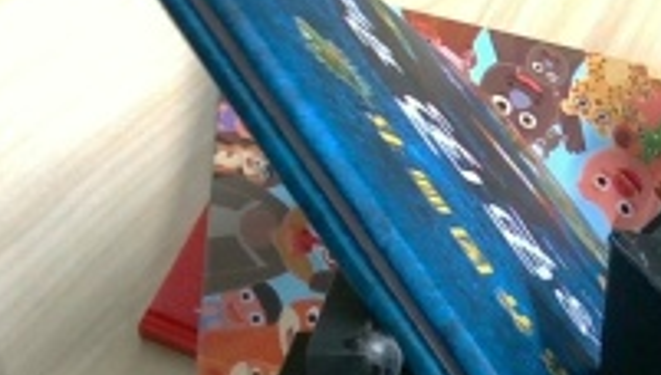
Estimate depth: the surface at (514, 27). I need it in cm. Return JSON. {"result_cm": 44.5}
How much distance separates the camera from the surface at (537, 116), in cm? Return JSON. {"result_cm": 36.8}
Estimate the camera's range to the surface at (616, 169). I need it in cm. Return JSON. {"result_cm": 36.4}
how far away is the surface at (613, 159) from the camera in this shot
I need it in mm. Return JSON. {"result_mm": 367}
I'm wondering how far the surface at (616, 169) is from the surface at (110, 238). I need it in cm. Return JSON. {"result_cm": 24.9}
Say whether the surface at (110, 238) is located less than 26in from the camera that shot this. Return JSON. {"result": true}
